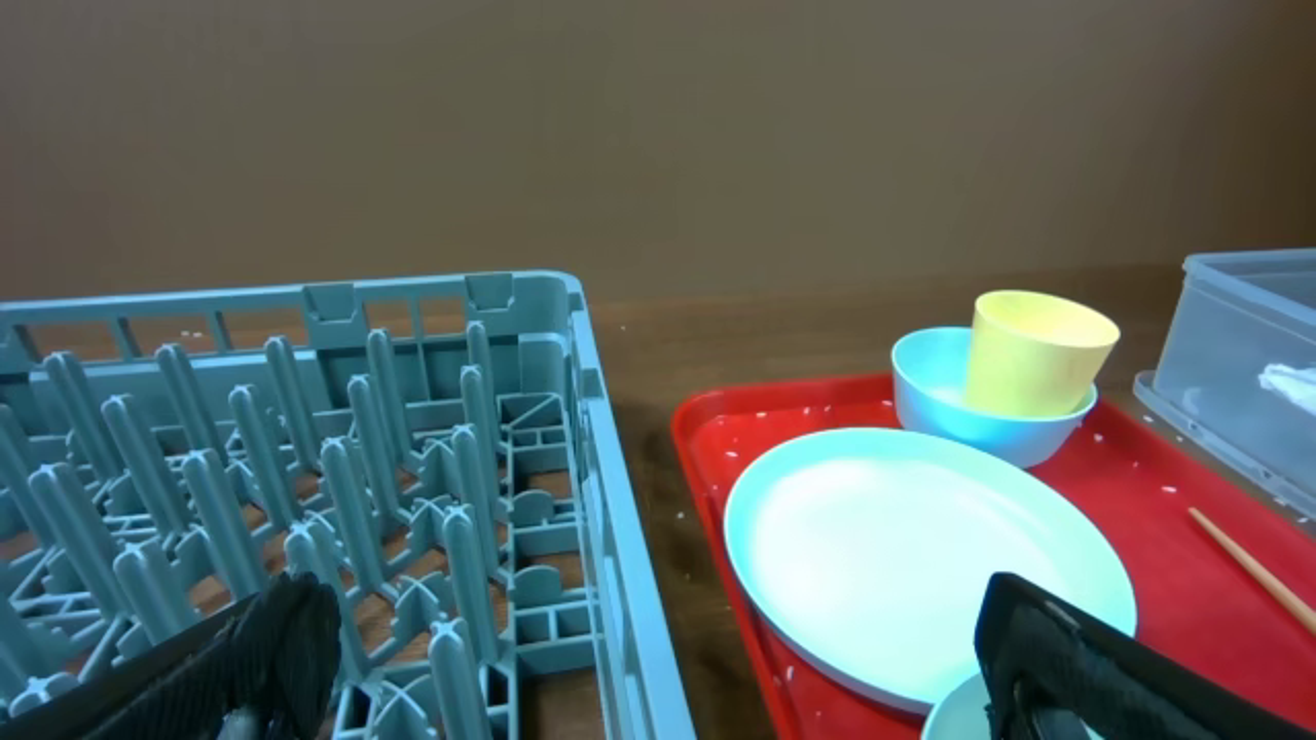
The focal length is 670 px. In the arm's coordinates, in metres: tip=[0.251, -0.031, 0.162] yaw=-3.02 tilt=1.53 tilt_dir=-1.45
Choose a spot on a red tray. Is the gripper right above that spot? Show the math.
Red tray: at (1214, 623)
Spot straight below the gripper: below the image
Offset right in the image: about 0.261 m
Offset up in the image: about 0.149 m
Image right, in the arm's axes = (cos(yaw), sin(yaw)) = (cos(-3.02), sin(-3.02)) = (-0.993, -0.121)
Image up, in the arm's axes = (-sin(yaw), cos(yaw)) = (0.121, -0.993)
Move = offset right * image right + offset up * image up = 0.261 * (-0.993, -0.121) + 0.149 * (0.121, -0.993) = (-0.241, -0.180) m
Target = tip + move = (0.251, -0.031) + (-0.241, -0.180) = (0.010, -0.211) m
Length of the move = sqrt((-0.241)^2 + (-0.180)^2) = 0.301 m
Lined up (within 0.02 m)? 0.301 >= 0.02, so no
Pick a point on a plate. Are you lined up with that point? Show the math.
Plate: at (879, 516)
Spot straight below the gripper: below the image
Offset right in the image: about 0.121 m
Offset up in the image: about 0.219 m
Image right, in the arm's axes = (cos(yaw), sin(yaw)) = (cos(-3.02), sin(-3.02)) = (-0.993, -0.121)
Image up, in the arm's axes = (-sin(yaw), cos(yaw)) = (0.121, -0.993)
Move = offset right * image right + offset up * image up = 0.121 * (-0.993, -0.121) + 0.219 * (0.121, -0.993) = (-0.094, -0.232) m
Target = tip + move = (0.251, -0.031) + (-0.094, -0.232) = (0.157, -0.263) m
Length of the move = sqrt((-0.094)^2 + (-0.232)^2) = 0.250 m
Lined up (within 0.02 m)? 0.250 >= 0.02, so no
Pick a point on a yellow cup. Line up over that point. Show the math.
Yellow cup: at (1025, 373)
Spot straight below the gripper: below the image
Offset right in the image: about 0.208 m
Offset up in the image: about 0.267 m
Image right, in the arm's axes = (cos(yaw), sin(yaw)) = (cos(-3.02), sin(-3.02)) = (-0.993, -0.121)
Image up, in the arm's axes = (-sin(yaw), cos(yaw)) = (0.121, -0.993)
Move = offset right * image right + offset up * image up = 0.208 * (-0.993, -0.121) + 0.267 * (0.121, -0.993) = (-0.174, -0.290) m
Target = tip + move = (0.251, -0.031) + (-0.174, -0.290) = (0.077, -0.321) m
Length of the move = sqrt((-0.174)^2 + (-0.290)^2) = 0.338 m
Lined up to begin with (within 0.02 m)? 0.338 >= 0.02, so no
